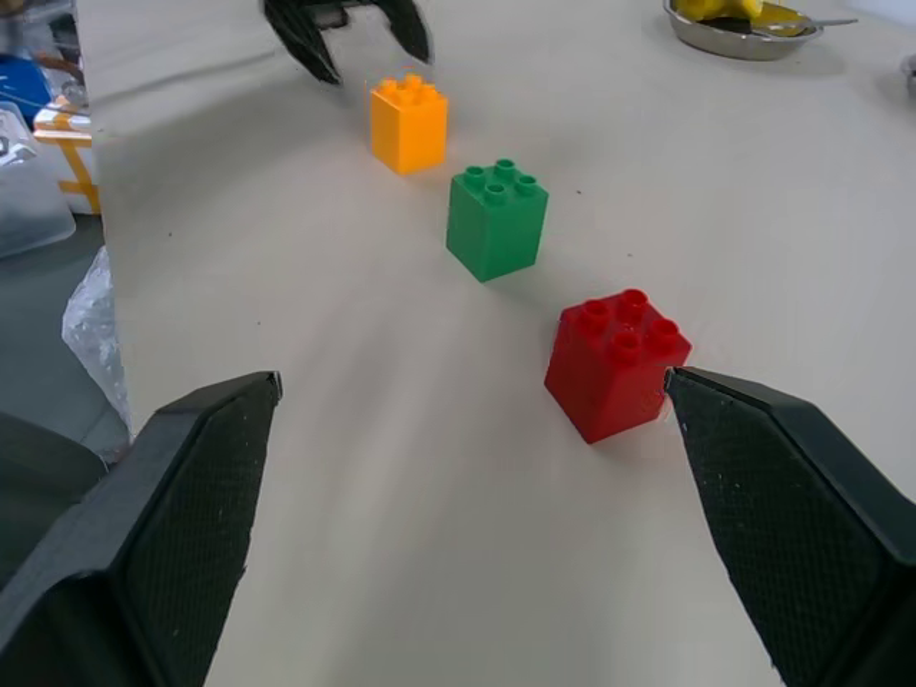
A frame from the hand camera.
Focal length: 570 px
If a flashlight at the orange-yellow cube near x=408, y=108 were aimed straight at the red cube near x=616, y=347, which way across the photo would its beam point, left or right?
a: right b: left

a: right

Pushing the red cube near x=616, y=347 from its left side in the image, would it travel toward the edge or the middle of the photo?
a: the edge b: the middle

a: the edge

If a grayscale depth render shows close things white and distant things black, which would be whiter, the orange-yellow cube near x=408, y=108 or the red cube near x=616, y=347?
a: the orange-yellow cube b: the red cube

b: the red cube

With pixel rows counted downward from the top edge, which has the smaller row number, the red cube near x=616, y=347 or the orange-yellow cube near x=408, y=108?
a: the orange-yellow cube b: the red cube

a: the orange-yellow cube

